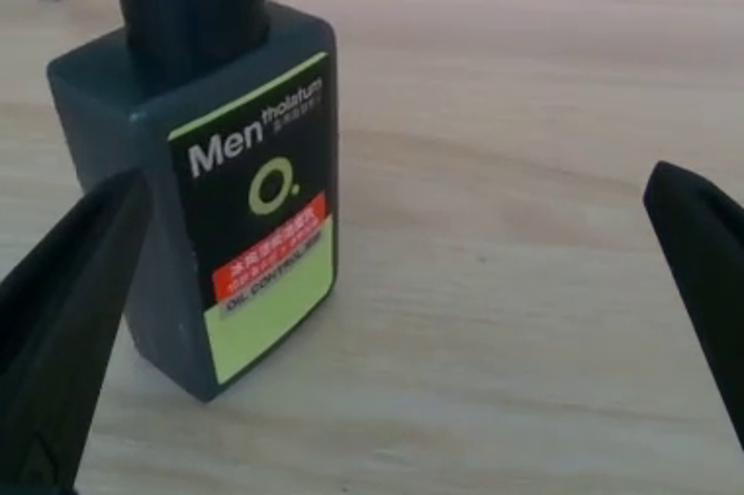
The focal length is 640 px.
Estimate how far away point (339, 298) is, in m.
0.221
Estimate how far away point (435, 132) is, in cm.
29.4
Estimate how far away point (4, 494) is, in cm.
6.1
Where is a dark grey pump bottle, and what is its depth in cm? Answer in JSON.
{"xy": [222, 194], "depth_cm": 15.5}
